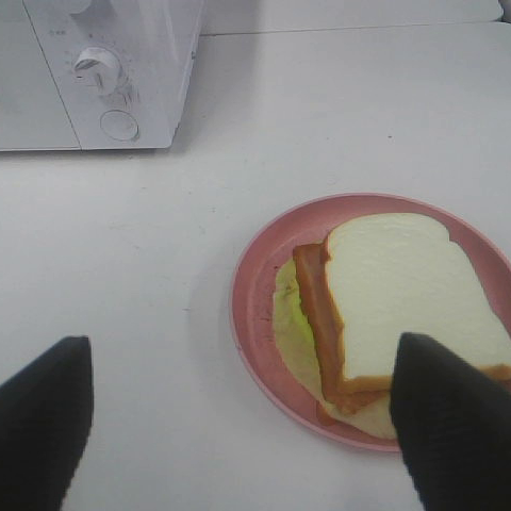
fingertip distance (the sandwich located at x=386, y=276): 26 centimetres.
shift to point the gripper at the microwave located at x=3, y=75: Left by 20 centimetres / up by 3 centimetres.
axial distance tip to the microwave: 40 centimetres.
